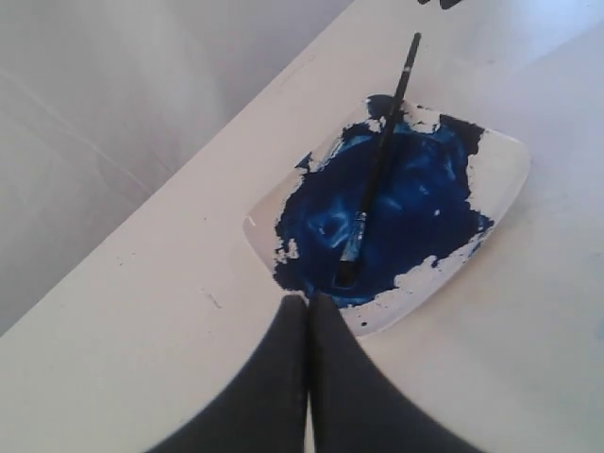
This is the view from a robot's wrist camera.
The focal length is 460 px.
the spot at pixel column 298, row 64 depth: 27.4 inches.
Distance (the spot at pixel column 148, row 90, the spot at pixel column 518, row 37): 19.3 inches.
the spot at pixel column 148, row 90 distance from lens: 26.7 inches.
